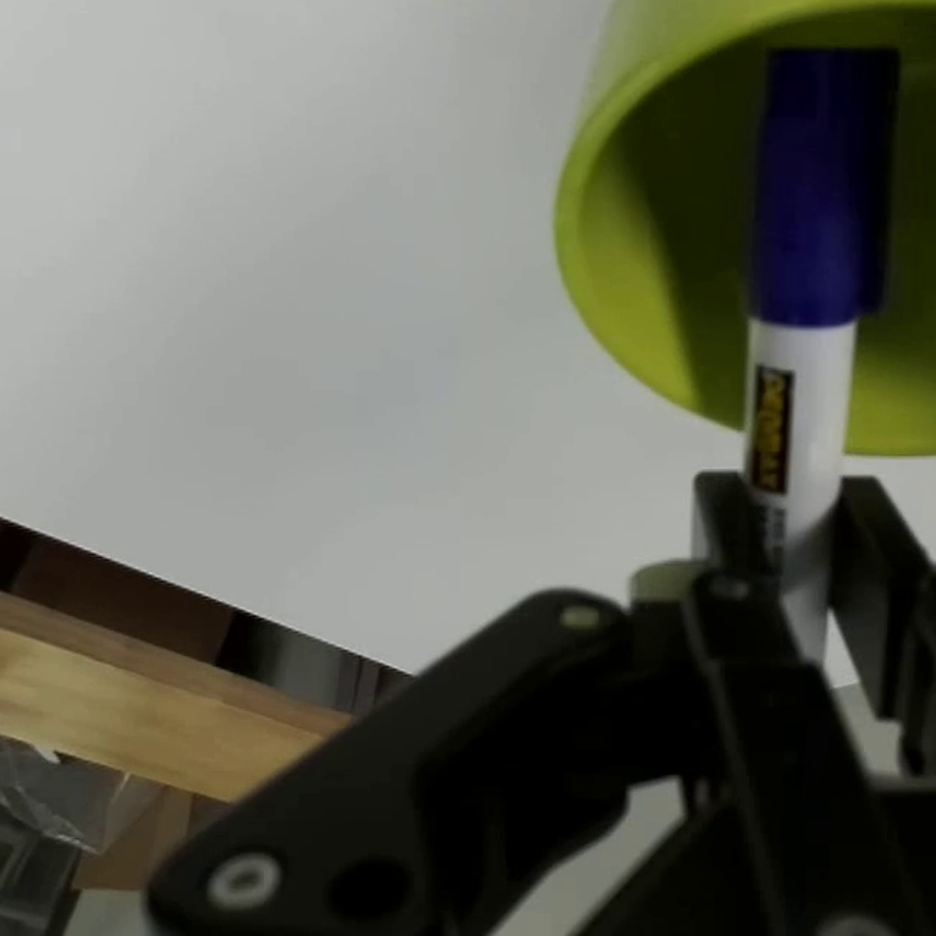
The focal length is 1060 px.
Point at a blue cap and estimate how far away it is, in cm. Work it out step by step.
Pixel: (832, 87)
Edges: (813, 326), (833, 49)
Span in the image = sqrt((833 - 813)^2 + (326 - 49)^2) = 278 px
True span ≈ 3.6 cm
Distance = focal length * true span / span in the image = 1060 * 3.6 / 278 = 13.7 cm
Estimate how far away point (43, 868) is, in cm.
409.0
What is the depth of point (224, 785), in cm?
131.3
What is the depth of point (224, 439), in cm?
42.4
